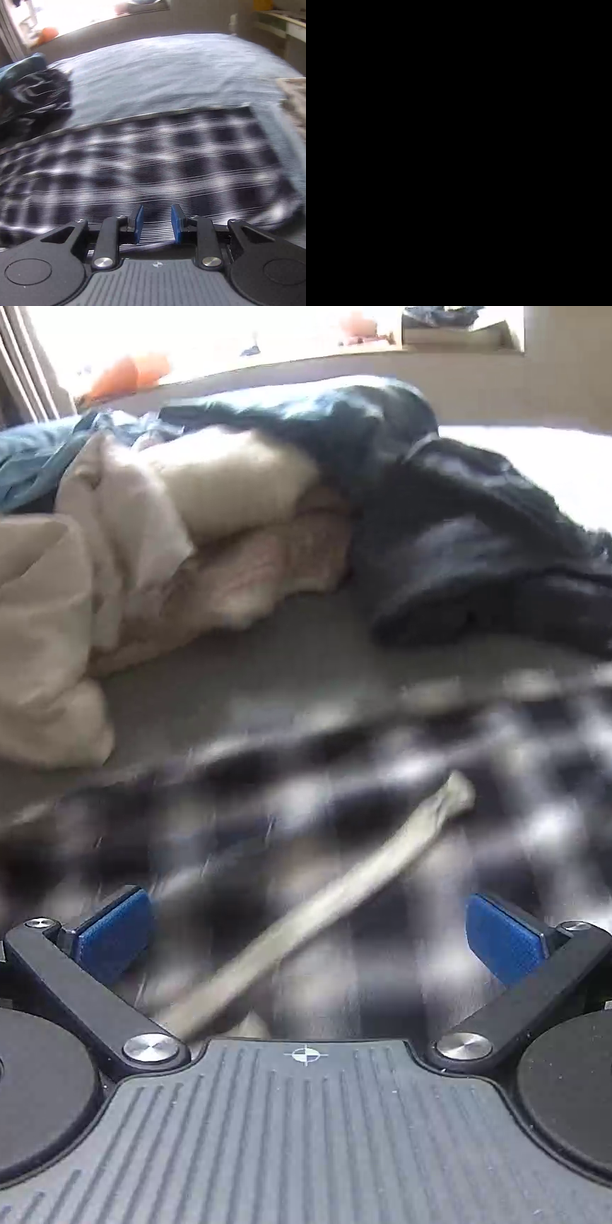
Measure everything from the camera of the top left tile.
* **nearer the camera, the flat plaid garment @ x=134, y=162 or the spot at x=14, y=123:** flat plaid garment @ x=134, y=162
* **lens-to-spot at x=104, y=203 distance (inches):** 9.2
* **estimated depth of the spot at x=46, y=72 (inches):** 19.9
* **estimated depth of the spot at x=146, y=105 (inches):** 14.5
